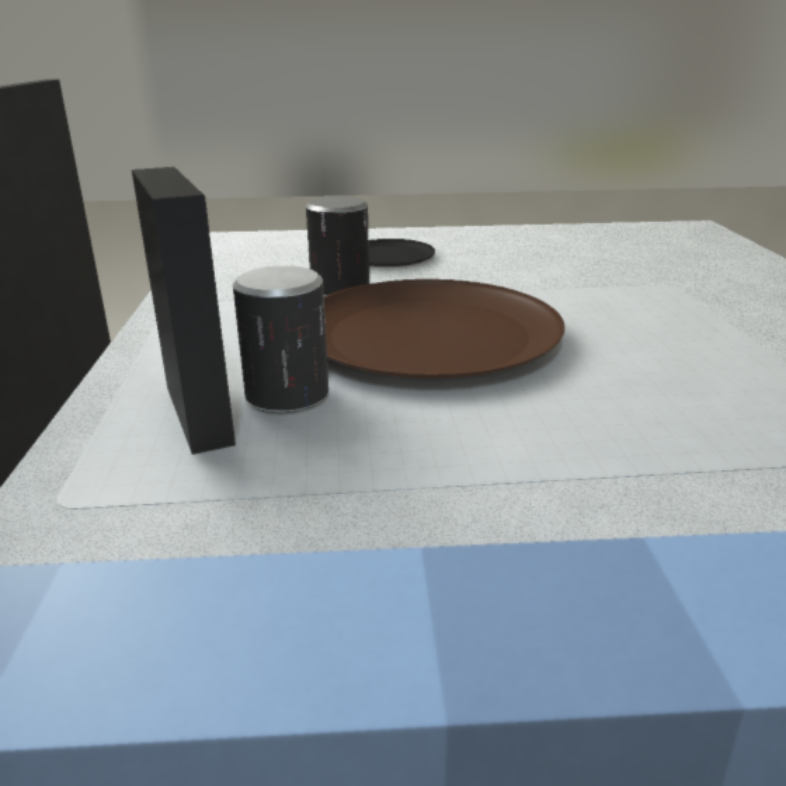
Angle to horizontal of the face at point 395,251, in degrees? 1
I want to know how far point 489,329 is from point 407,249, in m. 0.35
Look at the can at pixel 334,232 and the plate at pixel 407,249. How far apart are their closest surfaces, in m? 0.06
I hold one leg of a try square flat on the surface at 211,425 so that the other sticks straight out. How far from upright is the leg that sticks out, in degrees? 90
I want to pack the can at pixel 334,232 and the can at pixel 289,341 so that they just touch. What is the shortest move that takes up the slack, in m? 0.23
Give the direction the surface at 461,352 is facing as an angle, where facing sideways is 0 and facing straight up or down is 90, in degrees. 90
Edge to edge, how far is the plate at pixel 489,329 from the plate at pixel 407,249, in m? 0.11
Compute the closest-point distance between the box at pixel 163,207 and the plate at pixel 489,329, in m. 0.10
